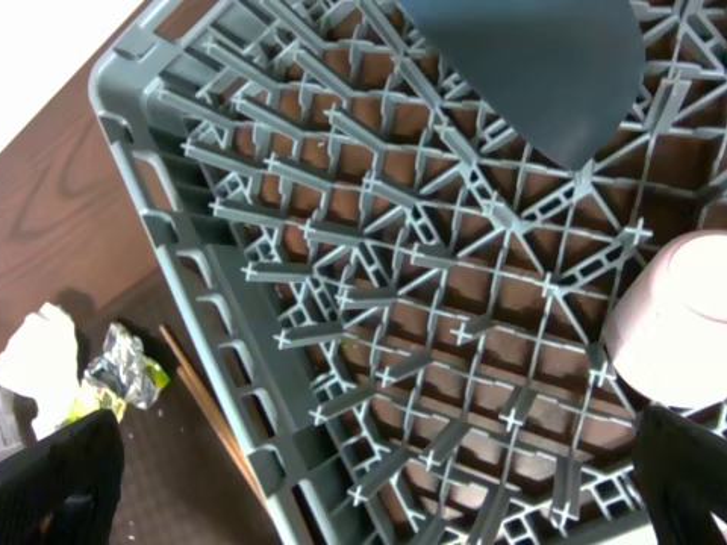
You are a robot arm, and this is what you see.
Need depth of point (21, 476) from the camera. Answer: ~2.7 inches.
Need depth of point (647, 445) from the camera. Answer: ~3.4 inches.
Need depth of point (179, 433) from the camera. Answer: ~18.6 inches.
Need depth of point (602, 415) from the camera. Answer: ~12.1 inches.
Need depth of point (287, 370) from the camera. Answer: ~15.3 inches.
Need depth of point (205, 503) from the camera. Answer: ~18.0 inches.
